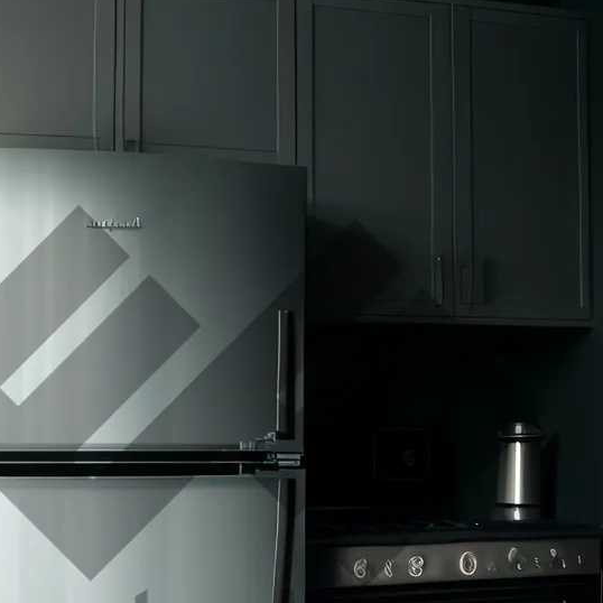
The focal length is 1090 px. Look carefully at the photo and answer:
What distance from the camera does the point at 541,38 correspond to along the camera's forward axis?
322cm

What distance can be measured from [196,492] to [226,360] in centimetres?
28

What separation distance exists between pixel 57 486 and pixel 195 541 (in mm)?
308

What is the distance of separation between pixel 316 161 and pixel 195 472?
101cm

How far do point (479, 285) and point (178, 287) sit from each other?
110cm

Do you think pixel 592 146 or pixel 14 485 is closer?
pixel 14 485

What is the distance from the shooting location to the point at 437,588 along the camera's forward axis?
2697 millimetres

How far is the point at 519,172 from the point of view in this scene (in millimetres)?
3156

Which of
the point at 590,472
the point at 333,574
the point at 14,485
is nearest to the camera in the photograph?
the point at 14,485

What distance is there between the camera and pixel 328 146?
2932 millimetres

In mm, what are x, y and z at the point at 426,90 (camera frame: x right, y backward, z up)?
(332, -3054, 563)

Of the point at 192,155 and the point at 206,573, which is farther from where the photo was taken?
the point at 192,155

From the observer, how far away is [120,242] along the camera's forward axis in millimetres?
2233

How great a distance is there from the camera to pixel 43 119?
269 centimetres

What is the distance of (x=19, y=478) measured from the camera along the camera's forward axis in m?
2.12

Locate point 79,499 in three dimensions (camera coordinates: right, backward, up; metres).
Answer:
(-0.45, -2.14, -0.40)

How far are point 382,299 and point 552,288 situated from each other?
1.76ft

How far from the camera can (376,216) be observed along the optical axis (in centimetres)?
297

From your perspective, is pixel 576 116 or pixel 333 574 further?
pixel 576 116

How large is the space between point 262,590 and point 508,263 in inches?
50.9

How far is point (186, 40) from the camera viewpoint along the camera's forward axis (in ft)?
9.27

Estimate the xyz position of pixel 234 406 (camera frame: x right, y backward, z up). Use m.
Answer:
(-0.14, -2.27, -0.22)

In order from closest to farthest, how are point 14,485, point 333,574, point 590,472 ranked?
point 14,485, point 333,574, point 590,472
